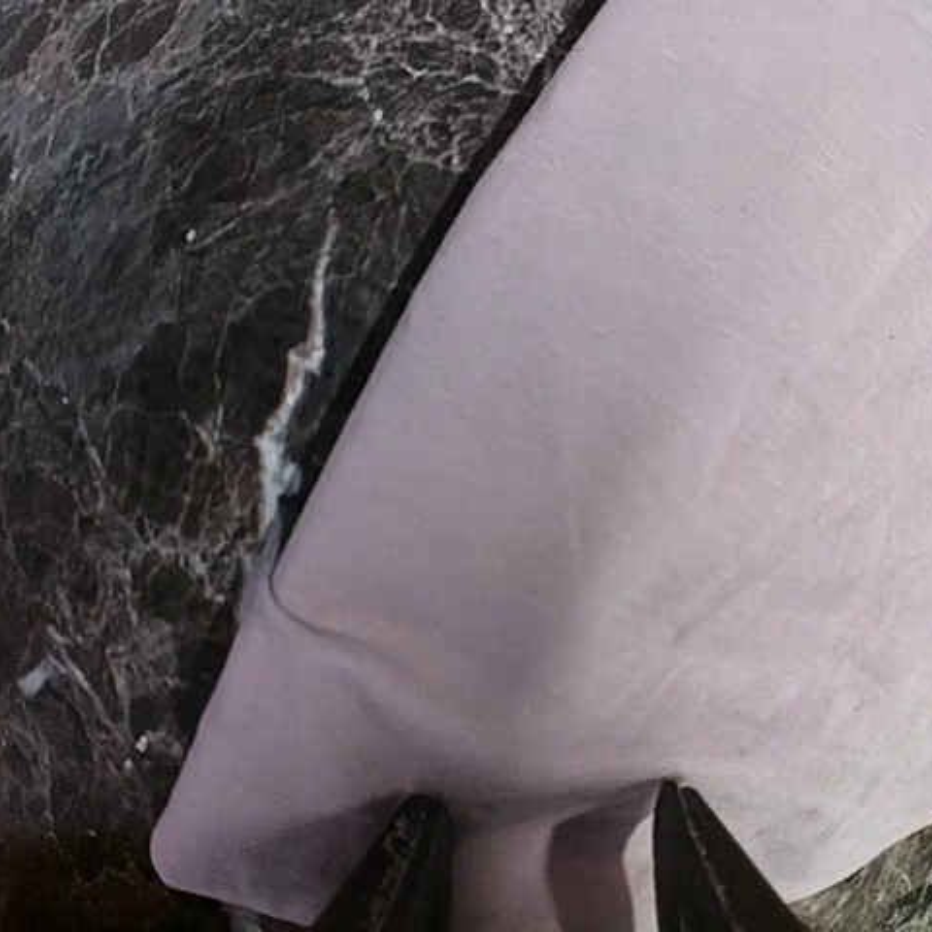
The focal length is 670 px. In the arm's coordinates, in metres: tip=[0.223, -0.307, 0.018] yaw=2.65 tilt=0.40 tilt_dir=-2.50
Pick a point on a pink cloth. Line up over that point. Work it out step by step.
Pink cloth: pixel (744, 476)
Going straight down, the gripper lands at: (550, 814)
Gap right in the picture ≈ 0.029 m
Gap up in the picture ≈ 0.052 m
Picture right, in the arm's axes = (cos(yaw), sin(yaw)) = (cos(2.65), sin(2.65)) = (-0.882, 0.472)
Picture up, in the arm's axes = (-sin(yaw), cos(yaw)) = (-0.472, -0.882)
Move = gap right × picture right + gap up × picture up = 0.029 × (-0.882, 0.472) + 0.052 × (-0.472, -0.882) = (-0.050, -0.032) m
Target = tip + move = (0.223, -0.307) + (-0.050, -0.032) = (0.173, -0.339) m
Length of the move = √((-0.050)² + (-0.032)²) = 0.059 m
Already lined up (within 0.02 m)? 0.059 ≥ 0.02, so no
